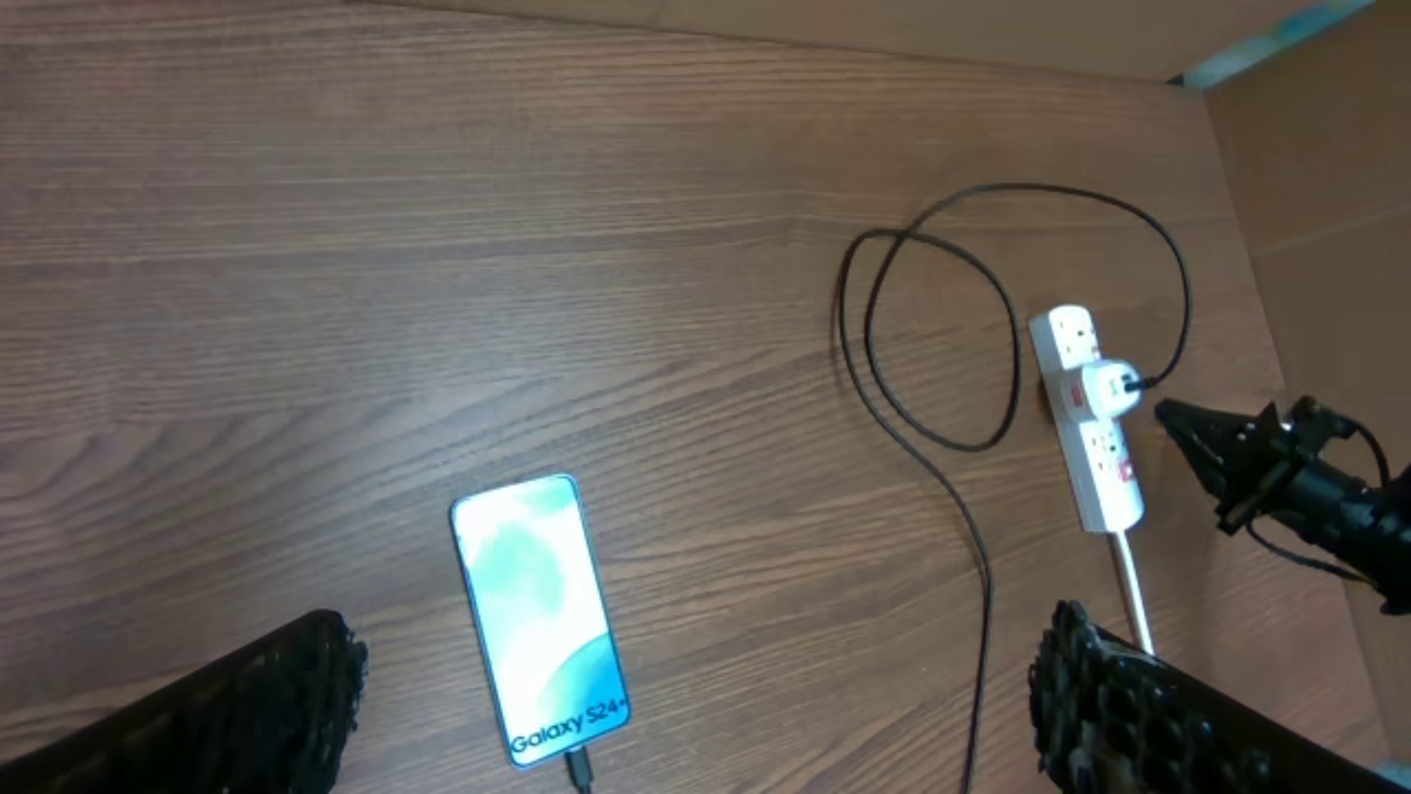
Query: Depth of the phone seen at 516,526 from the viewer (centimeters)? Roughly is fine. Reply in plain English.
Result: Looking through the camera, the phone seen at 516,526 is about 43 cm away.
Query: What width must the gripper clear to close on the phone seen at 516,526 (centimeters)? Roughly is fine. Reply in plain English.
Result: The phone seen at 516,526 is approximately 7 cm in width.
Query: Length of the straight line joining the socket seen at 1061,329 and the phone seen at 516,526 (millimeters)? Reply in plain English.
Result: distance from the socket seen at 1061,329 to the phone seen at 516,526 is roughly 506 mm
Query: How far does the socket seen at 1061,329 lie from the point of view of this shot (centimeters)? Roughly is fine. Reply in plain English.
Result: From the viewpoint of this photo, the socket seen at 1061,329 is 65 cm away.
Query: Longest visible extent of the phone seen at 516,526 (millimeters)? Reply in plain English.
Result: The object referred to as the phone seen at 516,526 is roughly 159 mm long.
